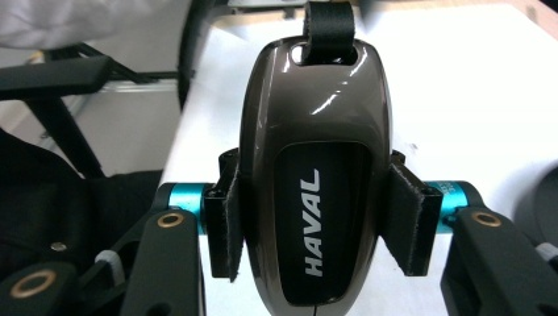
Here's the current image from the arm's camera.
Which is closer to the camera if you compare the point at (349, 94) and the point at (490, 34)? The nearer one is the point at (349, 94).
What's the distance to the glossy dark brown key fob located at (313, 132) from the camera position? About 74 mm.
How far apart are the glossy dark brown key fob located at (313, 132) and the point at (490, 34) in real space, point to point? Roughly 507 mm.
Which is at a greater distance from the camera, the point at (407, 23) or the point at (111, 213)? I'd go with the point at (407, 23).
Next: the point at (394, 261) or the point at (513, 29), which is closer to the camera? The point at (394, 261) is in front.
Looking at this photo, what's the depth of the point at (50, 112)? The camera is 530 mm from the point at (50, 112).
